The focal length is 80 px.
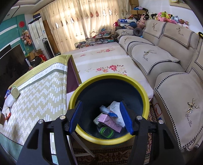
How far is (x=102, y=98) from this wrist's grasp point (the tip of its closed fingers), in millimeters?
215

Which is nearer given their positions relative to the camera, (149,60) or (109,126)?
(109,126)

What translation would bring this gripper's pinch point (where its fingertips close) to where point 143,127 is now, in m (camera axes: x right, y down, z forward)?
(0.040, 0.006, -0.071)

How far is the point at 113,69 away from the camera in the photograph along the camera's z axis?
113.7 centimetres

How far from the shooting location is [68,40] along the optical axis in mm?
2351

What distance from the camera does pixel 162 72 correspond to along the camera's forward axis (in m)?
0.590

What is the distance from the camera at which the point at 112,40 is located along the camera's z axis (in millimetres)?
2124

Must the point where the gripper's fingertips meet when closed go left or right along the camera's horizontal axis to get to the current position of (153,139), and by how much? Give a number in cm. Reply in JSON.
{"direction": "right", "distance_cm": 5.2}

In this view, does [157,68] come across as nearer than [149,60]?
Yes

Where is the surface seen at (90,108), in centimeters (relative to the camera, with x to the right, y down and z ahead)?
(-4.5, 11.3, 33.1)

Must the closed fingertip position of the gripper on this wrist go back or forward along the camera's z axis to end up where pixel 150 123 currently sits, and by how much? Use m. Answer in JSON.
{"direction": "back", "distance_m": 0.063}

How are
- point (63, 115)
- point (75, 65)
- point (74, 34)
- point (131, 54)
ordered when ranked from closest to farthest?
point (63, 115)
point (75, 65)
point (131, 54)
point (74, 34)

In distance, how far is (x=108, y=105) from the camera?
0.369m

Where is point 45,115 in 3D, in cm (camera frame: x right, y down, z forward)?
(-14.1, 8.2, 15.3)

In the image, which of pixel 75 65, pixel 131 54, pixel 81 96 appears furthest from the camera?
pixel 131 54

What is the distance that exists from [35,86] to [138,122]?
1.201ft

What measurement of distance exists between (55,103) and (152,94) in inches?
34.00

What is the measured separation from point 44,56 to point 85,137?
8.914ft

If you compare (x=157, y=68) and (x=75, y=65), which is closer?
(x=75, y=65)

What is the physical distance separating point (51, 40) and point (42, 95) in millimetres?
2908

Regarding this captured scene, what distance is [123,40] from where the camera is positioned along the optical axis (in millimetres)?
1433

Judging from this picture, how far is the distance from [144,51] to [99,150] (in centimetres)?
127.2

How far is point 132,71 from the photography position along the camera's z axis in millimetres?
1038

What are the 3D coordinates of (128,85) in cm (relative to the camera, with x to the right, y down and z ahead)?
(10.0, 0.8, 26.8)

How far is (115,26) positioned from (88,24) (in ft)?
3.003

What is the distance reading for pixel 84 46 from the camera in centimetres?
230.6

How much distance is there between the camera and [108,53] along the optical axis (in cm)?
158.4
